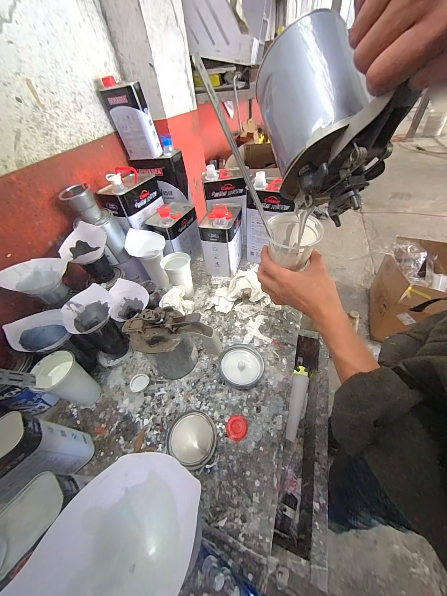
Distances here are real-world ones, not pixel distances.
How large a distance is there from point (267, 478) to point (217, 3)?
139.4 centimetres

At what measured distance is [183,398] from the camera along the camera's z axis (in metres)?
0.49

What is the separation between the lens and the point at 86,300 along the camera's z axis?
0.51 metres

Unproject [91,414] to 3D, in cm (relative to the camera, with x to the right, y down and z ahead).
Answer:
(-30.1, 26.4, 49.0)

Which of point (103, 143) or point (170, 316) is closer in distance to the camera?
point (170, 316)

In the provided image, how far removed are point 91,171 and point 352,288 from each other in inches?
74.70

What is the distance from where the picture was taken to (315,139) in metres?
0.20

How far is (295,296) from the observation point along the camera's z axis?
0.33m

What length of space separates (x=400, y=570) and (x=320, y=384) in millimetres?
1014

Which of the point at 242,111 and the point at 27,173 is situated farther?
the point at 242,111

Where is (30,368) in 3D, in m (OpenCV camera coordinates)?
(-0.385, 0.139, 0.429)

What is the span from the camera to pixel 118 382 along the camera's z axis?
531mm

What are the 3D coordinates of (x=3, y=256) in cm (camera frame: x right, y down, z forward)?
(-48.2, -9.0, 47.3)

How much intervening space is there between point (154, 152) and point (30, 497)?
0.84 metres

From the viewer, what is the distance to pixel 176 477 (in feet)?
0.61

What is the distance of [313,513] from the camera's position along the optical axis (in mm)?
394

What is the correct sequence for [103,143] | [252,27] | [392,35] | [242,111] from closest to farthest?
[392,35] < [103,143] < [252,27] < [242,111]

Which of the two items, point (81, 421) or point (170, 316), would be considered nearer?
point (170, 316)

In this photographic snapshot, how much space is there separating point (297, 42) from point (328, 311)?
30.2 centimetres

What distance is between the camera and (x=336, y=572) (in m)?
0.84

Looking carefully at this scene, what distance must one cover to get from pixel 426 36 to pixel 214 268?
0.65m

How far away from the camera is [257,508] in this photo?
35.9 centimetres

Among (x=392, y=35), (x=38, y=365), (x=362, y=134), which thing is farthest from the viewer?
(x=38, y=365)
